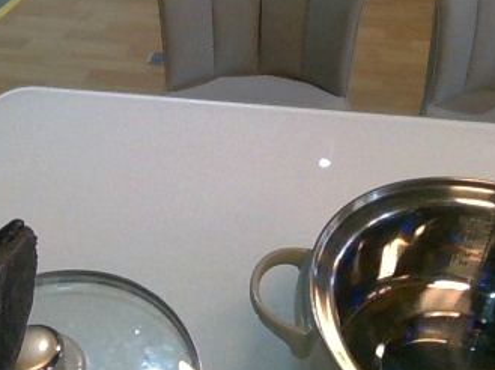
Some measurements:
Estimate how much forward motion is left before the fingertips come level with the pot at 348,245. Use centimeters. A rough figure will do. Answer in JSON.
Answer:
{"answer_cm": 24}
So is the pot at 348,245 left of the fingers, or right of them? Answer in JSON.
Answer:
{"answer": "right"}
